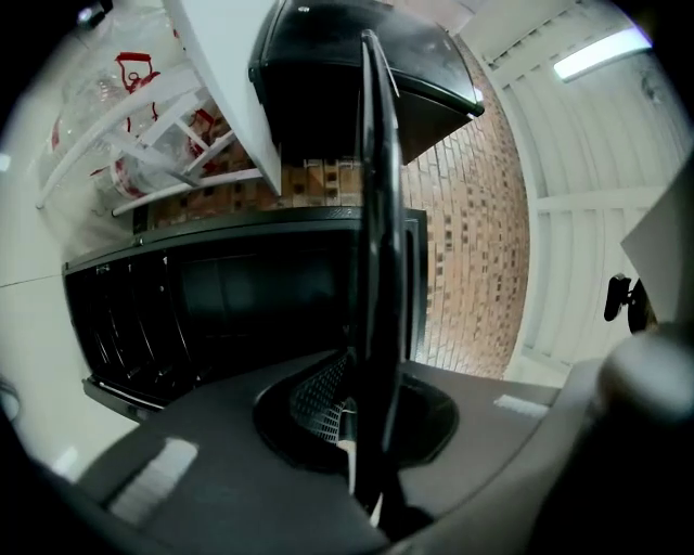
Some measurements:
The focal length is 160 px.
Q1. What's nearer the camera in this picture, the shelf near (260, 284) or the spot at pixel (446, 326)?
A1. shelf near (260, 284)

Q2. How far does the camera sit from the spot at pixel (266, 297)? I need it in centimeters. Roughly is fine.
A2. 49

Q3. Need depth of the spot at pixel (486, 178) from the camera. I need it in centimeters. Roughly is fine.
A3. 70

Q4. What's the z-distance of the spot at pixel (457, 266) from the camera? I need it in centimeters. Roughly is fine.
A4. 71

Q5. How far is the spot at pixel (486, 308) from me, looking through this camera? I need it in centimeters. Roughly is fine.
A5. 81

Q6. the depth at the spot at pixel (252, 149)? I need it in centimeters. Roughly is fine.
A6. 23

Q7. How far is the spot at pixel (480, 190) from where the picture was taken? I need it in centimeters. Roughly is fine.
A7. 70

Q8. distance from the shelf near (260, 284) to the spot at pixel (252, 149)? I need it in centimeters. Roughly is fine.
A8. 38

